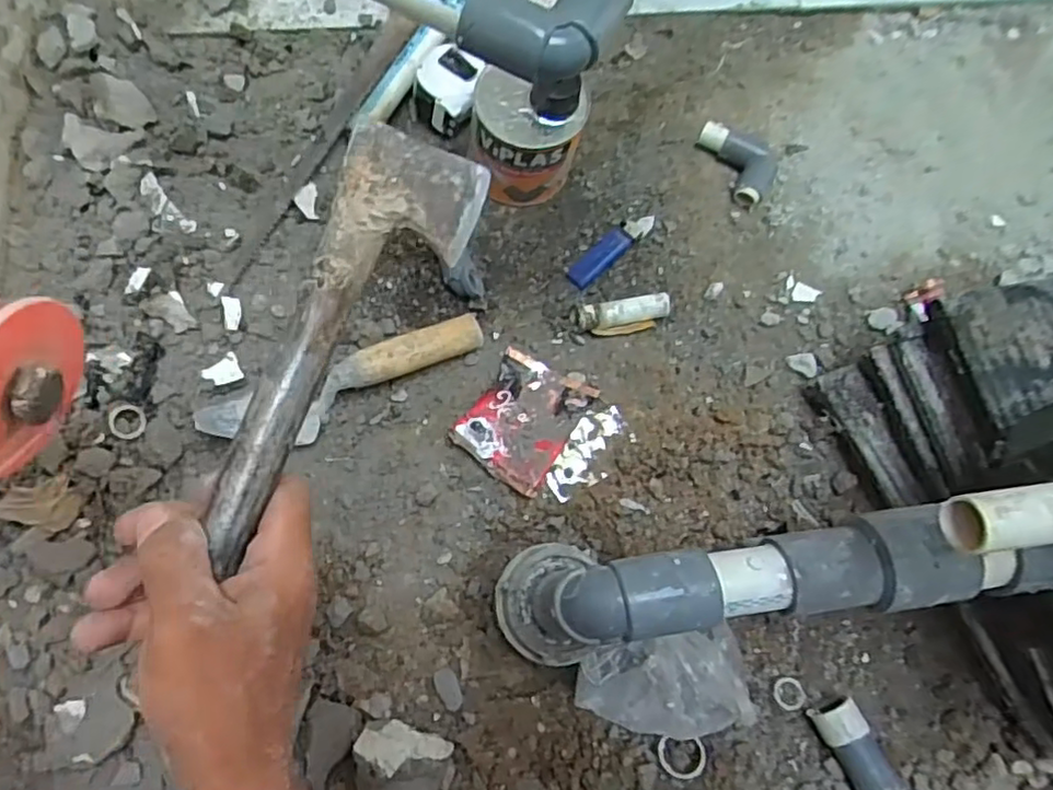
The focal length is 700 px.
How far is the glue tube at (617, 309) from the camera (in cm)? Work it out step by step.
Edges: (575, 320), (670, 304)
Actual size ≈ 8.7 cm
Apparent size = sqrt((670 - 575)^2 + (320 - 304)^2) = 96 px
Distance = focal length * actual size / apparent size = 700 * 8.7 / 96 = 63.4 cm
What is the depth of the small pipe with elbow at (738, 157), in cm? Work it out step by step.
Edges: (696, 141), (773, 184)
Actual size ≈ 8.7 cm
Apparent size = sqrt((773 - 696)^2 + (184 - 141)^2) = 88 px
Distance = focal length * actual size / apparent size = 700 * 8.7 / 88 = 69.2 cm
